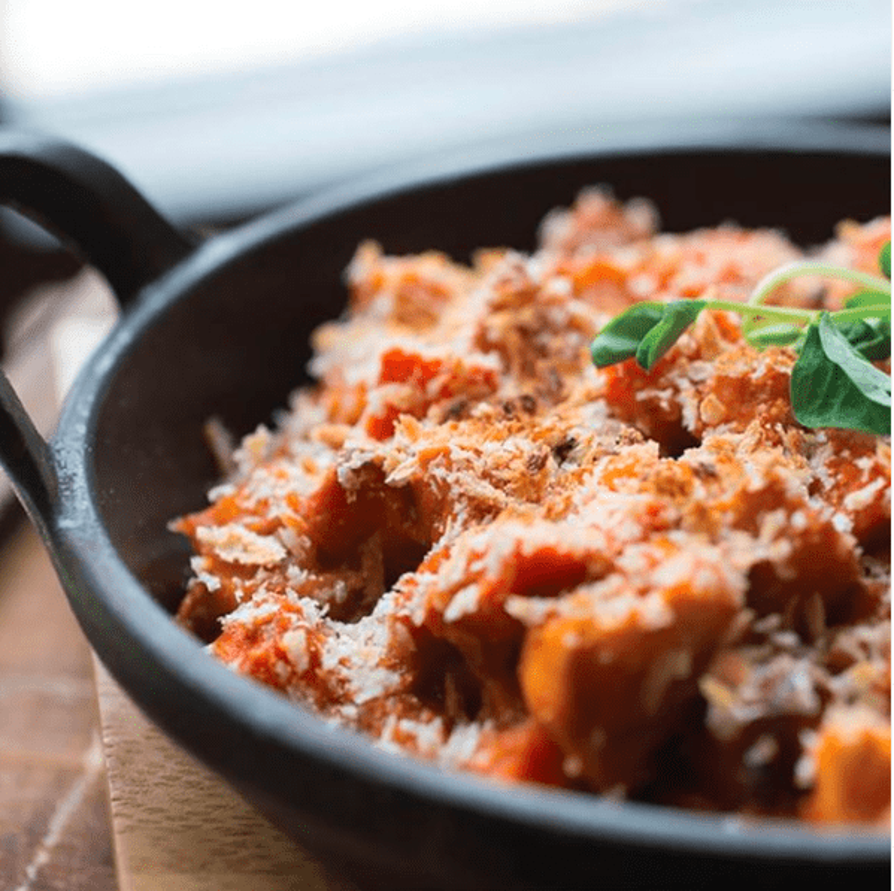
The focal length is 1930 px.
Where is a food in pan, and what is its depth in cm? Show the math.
Position in the image: (585, 518)
Edges: (173, 524), (884, 518)
Apparent size = √((884 - 173)² + (524 - 518)²) = 711 px
Actual size ≈ 12.9 cm
Distance from the camera = focal length × actual size / apparent size = 1930 × 12.9 / 711 = 35.0 cm
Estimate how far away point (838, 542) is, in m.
0.32
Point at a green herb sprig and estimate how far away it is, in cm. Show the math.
Position in the image: (805, 332)
Edges: (611, 323), (888, 355)
Apparent size = √((888 - 611)² + (355 - 323)²) = 279 px
Actual size ≈ 5.3 cm
Distance from the camera = focal length × actual size / apparent size = 1930 × 5.3 / 279 = 36.7 cm
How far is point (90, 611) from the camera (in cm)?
33.3
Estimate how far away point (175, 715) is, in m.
0.31
